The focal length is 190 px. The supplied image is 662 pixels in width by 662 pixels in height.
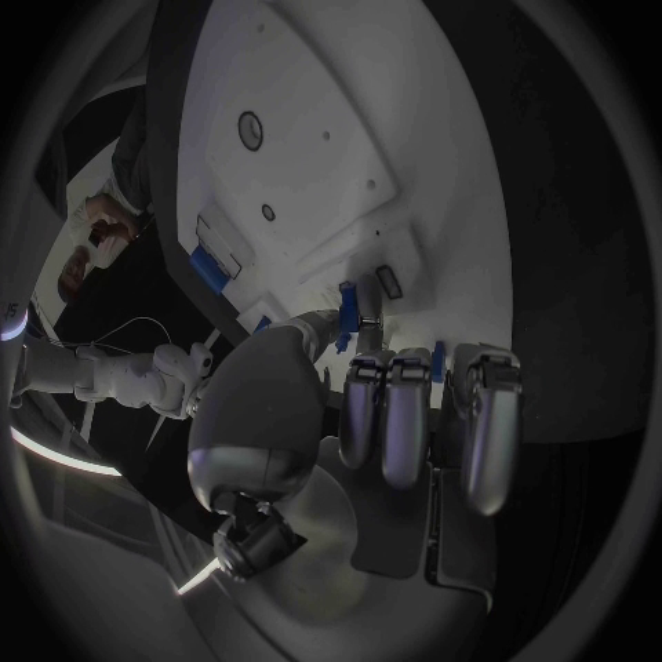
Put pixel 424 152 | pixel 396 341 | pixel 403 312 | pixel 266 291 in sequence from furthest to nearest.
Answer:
pixel 266 291 → pixel 396 341 → pixel 403 312 → pixel 424 152

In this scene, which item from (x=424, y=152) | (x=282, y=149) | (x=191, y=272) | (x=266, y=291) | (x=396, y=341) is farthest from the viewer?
(x=191, y=272)

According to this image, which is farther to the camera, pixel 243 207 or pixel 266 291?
pixel 266 291

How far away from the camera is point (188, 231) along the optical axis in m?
0.217

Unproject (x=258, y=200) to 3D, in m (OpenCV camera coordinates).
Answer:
(-0.057, -0.081, 0.124)

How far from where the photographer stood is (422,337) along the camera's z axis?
15.2 centimetres

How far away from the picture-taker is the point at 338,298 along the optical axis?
0.522 feet

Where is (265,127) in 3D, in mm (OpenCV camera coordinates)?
(-40, -97, 81)

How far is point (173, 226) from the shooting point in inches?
9.65

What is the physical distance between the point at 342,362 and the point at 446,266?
176 mm

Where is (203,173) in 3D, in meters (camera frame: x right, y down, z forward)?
(-0.127, -0.125, 0.132)

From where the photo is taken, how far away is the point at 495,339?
0.369 ft

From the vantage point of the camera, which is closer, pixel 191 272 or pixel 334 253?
pixel 334 253

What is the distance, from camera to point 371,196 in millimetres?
89

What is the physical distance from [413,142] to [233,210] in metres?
0.161

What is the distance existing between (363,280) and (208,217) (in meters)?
0.161

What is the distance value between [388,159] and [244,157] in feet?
0.316

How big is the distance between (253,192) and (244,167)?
0.017m

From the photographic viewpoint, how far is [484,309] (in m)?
0.104

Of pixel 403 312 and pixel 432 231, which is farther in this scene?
pixel 403 312

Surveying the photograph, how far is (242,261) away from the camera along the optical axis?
175mm

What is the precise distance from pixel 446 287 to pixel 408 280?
2.7 centimetres

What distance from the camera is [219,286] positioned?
22.2 centimetres
